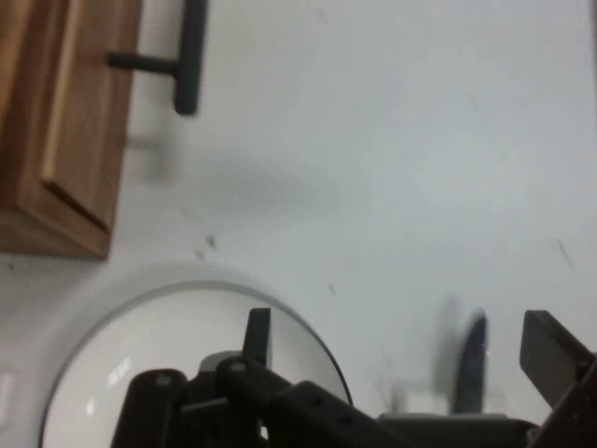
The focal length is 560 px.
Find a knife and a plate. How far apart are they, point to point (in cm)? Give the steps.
Knife: at (471, 358), depth ≈ 36.8 cm
Plate: at (121, 364), depth ≈ 35.2 cm
Difference across the image ≈ 22.1 cm
Depth difference = 36.8 - 35.2 = 1.6 cm
Straight-line distance = √(difference across the image² + depth difference²) = √(22.1² + 1.6²) = 22.2 cm
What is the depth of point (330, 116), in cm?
41.8
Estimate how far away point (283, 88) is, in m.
0.422
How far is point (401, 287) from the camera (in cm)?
39.0
